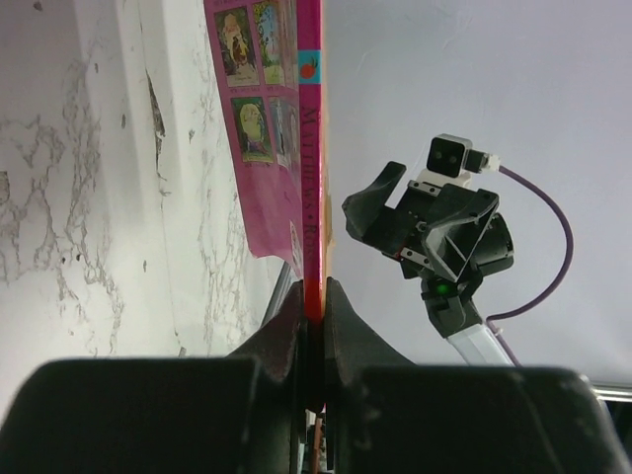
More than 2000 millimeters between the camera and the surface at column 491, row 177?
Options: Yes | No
No
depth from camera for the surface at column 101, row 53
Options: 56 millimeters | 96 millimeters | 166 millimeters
166 millimeters
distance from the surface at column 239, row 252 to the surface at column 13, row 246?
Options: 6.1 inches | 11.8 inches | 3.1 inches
11.8 inches
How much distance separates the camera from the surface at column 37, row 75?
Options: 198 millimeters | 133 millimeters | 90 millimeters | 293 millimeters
133 millimeters
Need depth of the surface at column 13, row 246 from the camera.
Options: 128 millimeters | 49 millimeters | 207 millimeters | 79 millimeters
128 millimeters
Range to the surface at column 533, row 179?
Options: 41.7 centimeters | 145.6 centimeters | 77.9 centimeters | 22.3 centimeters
77.9 centimeters
